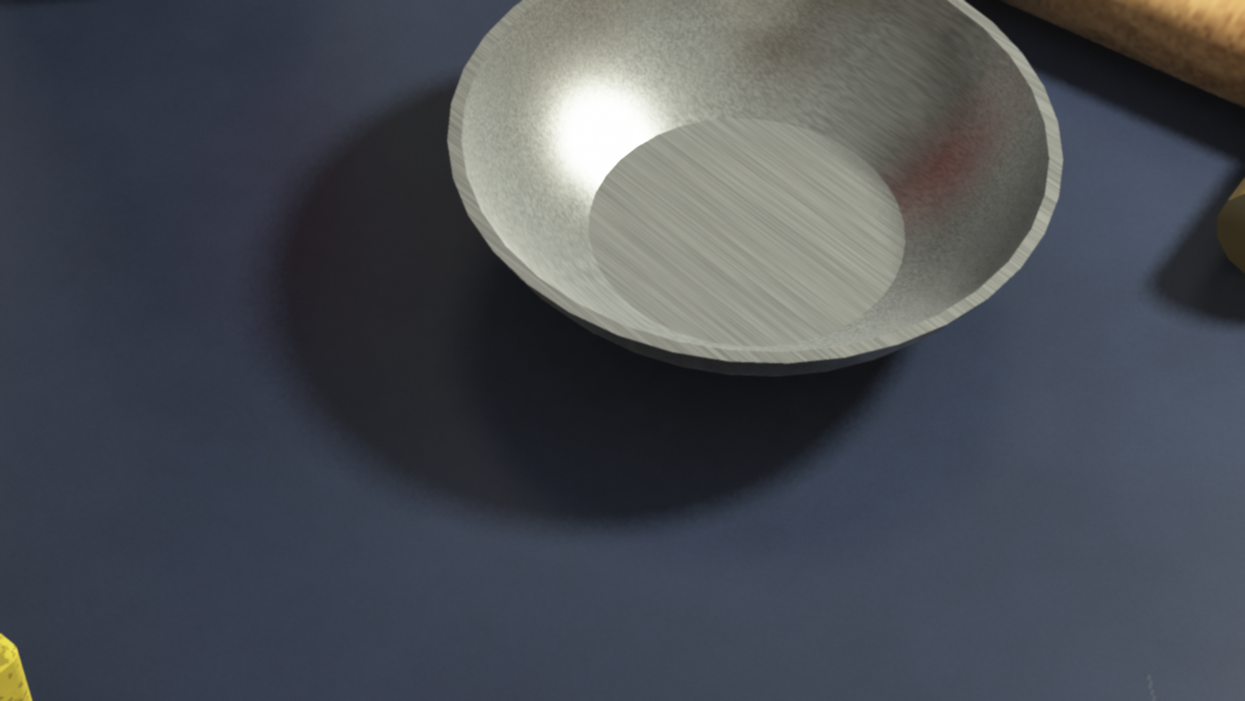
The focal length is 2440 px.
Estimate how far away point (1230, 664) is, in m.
0.485
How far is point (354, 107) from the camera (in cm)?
58.5
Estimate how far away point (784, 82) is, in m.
0.580
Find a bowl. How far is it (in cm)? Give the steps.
Position in the image: (756, 171)
Edges: (457, 188), (1059, 188)
Size in pixels = 1059 - 457 = 602 px
Actual size ≈ 12.9 cm
Distance from the camera = focal length · actual size / size in pixels = 2440 · 12.9 / 602 = 52.3 cm
